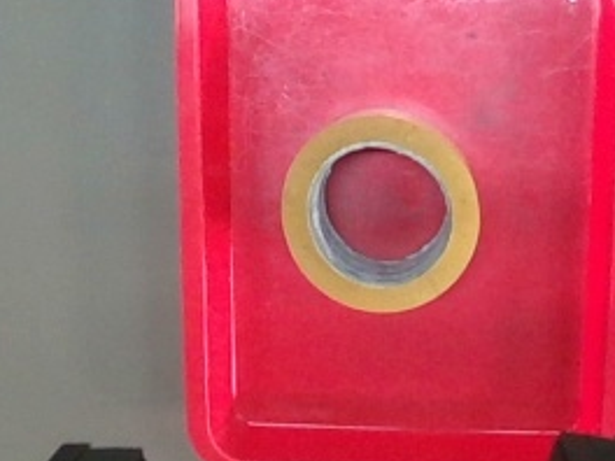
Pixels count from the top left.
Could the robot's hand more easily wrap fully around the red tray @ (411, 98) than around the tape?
no
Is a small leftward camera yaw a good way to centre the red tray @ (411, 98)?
no
